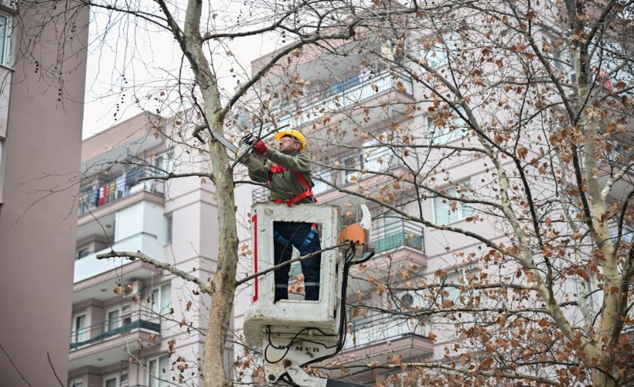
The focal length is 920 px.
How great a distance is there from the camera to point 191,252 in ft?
102

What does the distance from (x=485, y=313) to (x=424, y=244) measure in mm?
10761

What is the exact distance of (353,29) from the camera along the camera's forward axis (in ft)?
30.5

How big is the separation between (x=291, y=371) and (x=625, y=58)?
262 inches

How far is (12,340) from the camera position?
598 inches

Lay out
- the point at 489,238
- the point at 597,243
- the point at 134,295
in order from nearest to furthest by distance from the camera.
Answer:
1. the point at 597,243
2. the point at 134,295
3. the point at 489,238

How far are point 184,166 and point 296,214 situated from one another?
23.2 meters

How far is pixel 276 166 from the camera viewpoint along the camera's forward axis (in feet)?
29.5

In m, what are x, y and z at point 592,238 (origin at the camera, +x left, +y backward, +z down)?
(-4.09, -13.65, 0.67)

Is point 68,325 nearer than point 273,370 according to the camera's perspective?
No

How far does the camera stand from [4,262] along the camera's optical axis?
1557 cm

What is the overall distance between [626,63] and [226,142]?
23.7ft

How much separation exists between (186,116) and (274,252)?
1.64 m

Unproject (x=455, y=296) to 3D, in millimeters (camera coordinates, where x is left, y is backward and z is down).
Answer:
(-3619, -24141, 2686)

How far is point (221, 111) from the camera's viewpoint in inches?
343

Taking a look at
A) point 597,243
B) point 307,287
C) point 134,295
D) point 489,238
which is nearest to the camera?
point 307,287

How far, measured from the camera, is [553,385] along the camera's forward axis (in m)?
12.6

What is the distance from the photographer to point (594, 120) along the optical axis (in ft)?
45.5

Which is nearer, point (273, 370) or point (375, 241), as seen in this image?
point (273, 370)

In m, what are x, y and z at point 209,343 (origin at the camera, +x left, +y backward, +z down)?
(0.92, -7.88, 1.28)

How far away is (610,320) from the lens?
12.9 m

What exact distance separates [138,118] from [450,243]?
13492mm

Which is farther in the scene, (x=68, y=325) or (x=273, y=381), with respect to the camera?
(x=68, y=325)
